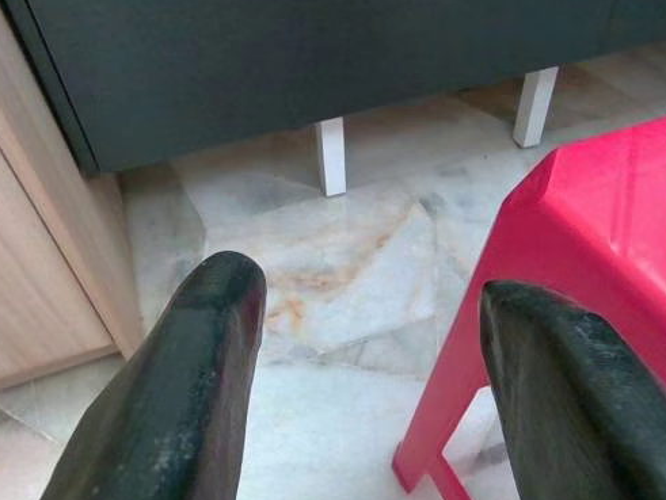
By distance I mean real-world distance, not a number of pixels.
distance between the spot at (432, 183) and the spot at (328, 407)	0.470 m.
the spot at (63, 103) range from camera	0.615 m.
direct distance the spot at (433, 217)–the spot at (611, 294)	0.678 m.
